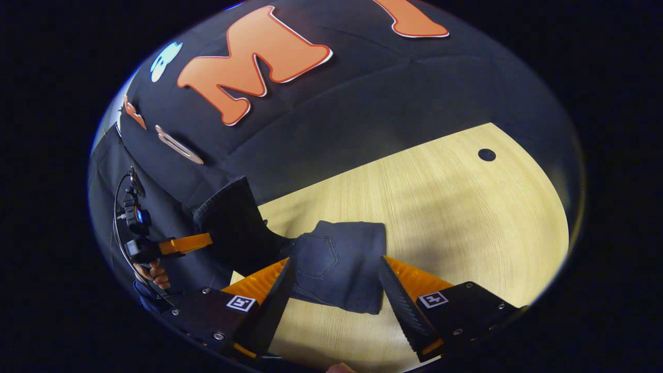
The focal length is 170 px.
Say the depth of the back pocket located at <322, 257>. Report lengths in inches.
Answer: 14.3 inches
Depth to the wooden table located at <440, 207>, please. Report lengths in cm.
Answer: 31.5 centimetres
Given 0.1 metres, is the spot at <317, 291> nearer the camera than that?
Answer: no
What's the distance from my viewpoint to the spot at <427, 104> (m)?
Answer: 0.342 metres
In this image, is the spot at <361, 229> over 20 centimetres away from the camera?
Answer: yes
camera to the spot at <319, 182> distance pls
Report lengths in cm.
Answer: 64.8 centimetres
